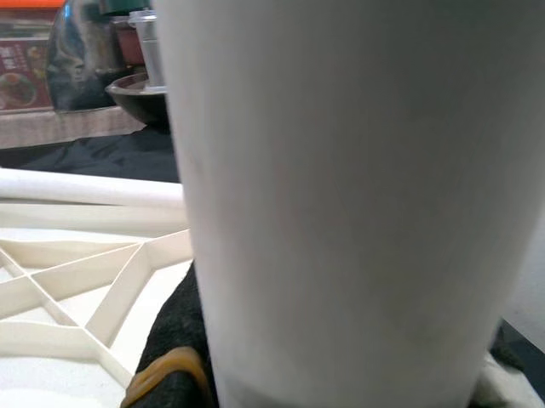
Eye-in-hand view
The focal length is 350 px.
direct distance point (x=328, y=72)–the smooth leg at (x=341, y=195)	16 millimeters.
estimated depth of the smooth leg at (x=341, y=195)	48 millimeters.
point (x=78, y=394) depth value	203 millimeters.
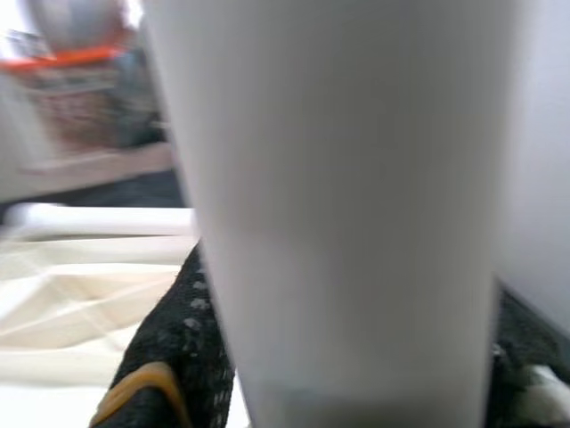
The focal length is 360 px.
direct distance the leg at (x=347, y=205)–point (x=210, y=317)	33 millimeters.
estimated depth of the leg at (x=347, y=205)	49 millimeters.
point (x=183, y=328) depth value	61 millimeters.
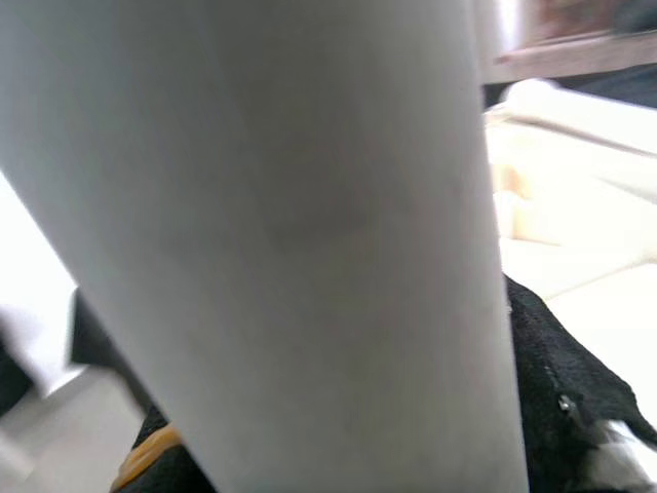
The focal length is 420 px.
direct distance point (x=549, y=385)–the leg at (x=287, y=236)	46 millimeters.
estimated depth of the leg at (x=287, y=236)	48 millimeters.
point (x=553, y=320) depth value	70 millimeters.
